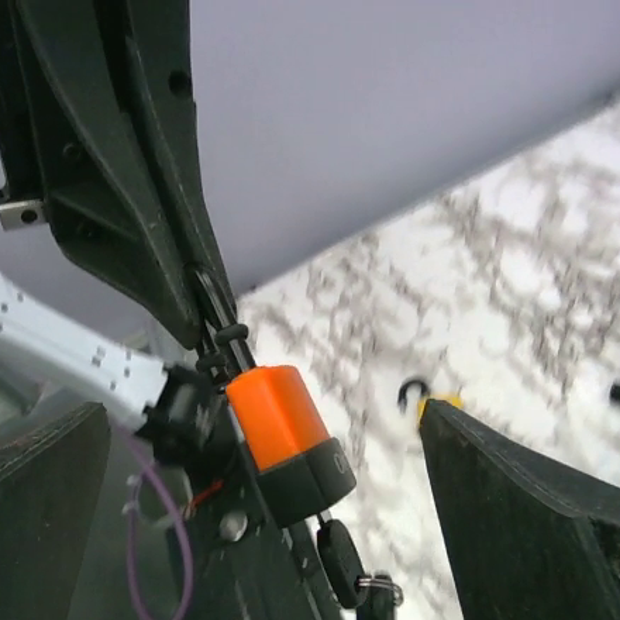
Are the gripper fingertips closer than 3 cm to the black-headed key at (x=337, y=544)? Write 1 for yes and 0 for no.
0

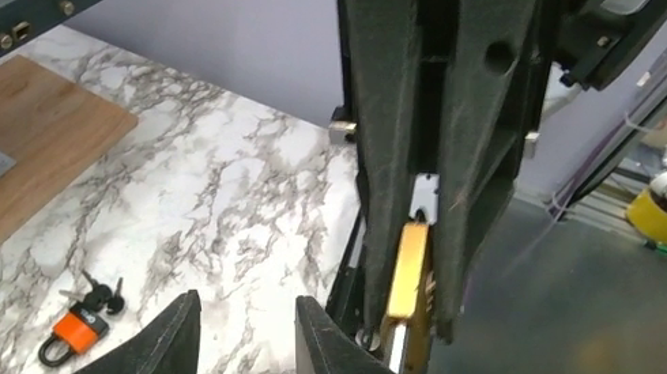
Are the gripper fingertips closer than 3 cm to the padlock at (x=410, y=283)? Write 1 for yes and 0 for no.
0

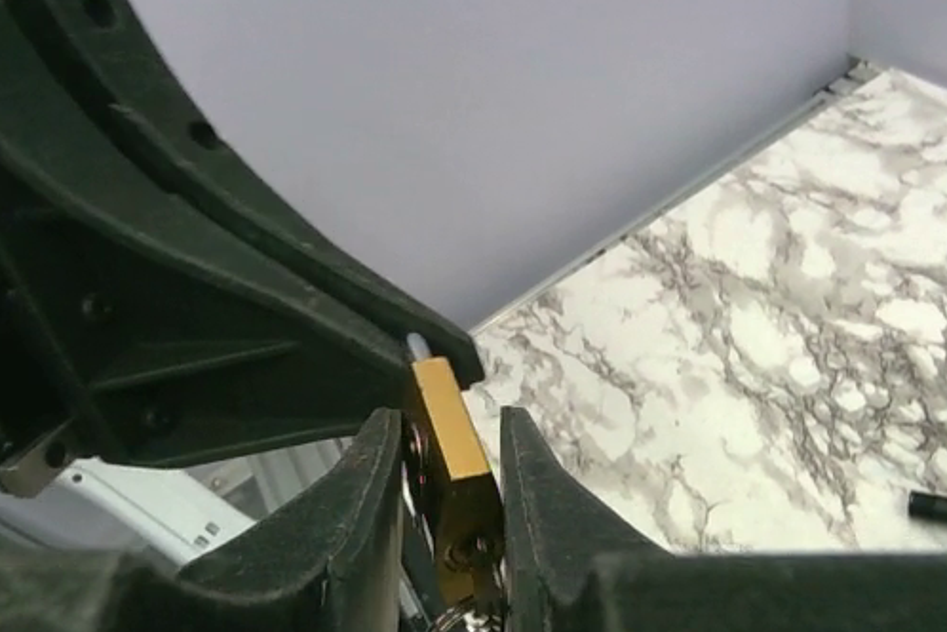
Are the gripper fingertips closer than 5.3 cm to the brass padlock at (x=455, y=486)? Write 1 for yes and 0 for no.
1

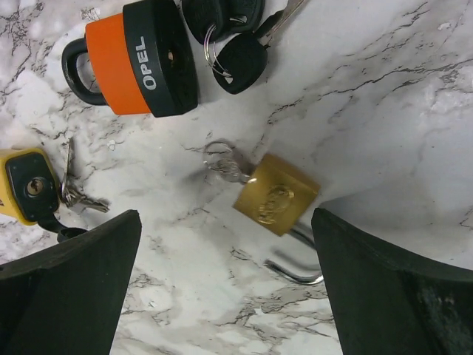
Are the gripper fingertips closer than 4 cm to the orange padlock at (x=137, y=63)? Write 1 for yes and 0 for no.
0

